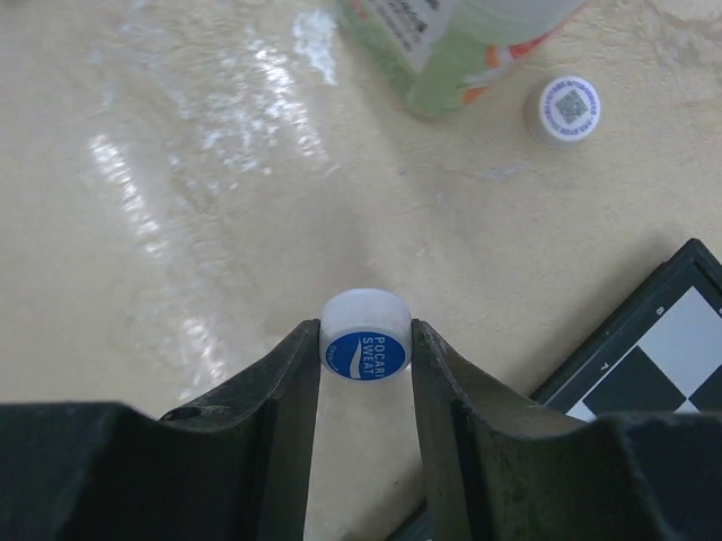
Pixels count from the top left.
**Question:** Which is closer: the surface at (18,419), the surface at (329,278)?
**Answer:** surface at (18,419)

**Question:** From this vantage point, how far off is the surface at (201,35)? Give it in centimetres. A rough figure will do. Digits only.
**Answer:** 19

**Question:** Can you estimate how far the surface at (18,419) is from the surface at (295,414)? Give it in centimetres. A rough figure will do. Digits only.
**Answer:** 6

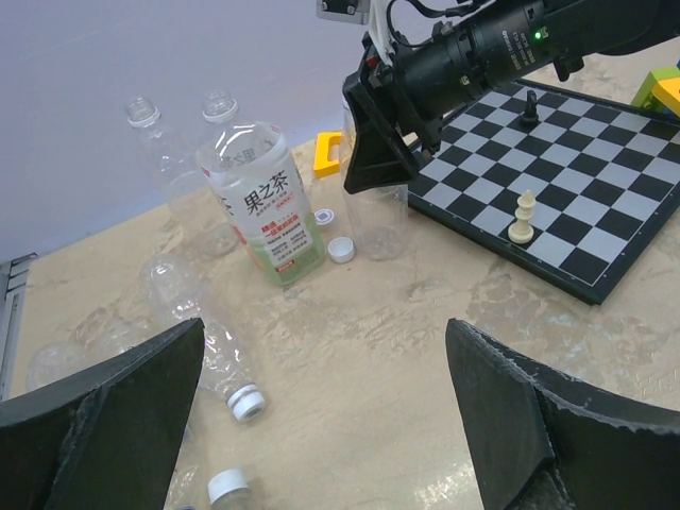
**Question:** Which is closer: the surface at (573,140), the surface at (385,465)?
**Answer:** surface at (385,465)

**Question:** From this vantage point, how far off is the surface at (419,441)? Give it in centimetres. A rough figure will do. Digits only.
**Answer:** 36

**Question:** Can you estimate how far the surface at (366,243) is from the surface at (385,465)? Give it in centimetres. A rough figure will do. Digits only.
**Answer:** 23

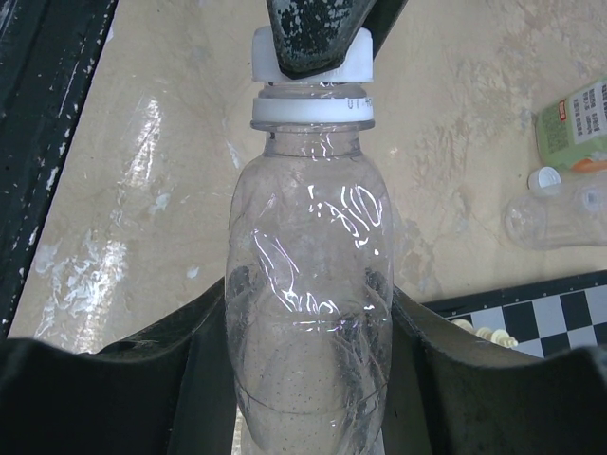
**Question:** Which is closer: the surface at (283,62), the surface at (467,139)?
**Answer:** surface at (283,62)

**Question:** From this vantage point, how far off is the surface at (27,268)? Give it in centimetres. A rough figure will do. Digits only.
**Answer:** 26

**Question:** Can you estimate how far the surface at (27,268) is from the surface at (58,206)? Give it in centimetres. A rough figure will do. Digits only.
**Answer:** 5

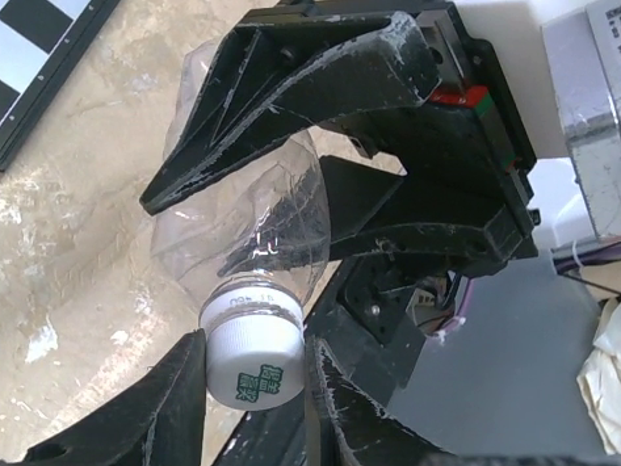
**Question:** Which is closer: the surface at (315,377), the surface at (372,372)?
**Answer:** surface at (315,377)

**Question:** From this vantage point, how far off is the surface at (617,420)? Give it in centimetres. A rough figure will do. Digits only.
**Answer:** 70

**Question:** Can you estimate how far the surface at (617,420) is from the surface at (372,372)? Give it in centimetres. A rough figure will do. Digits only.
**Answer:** 46

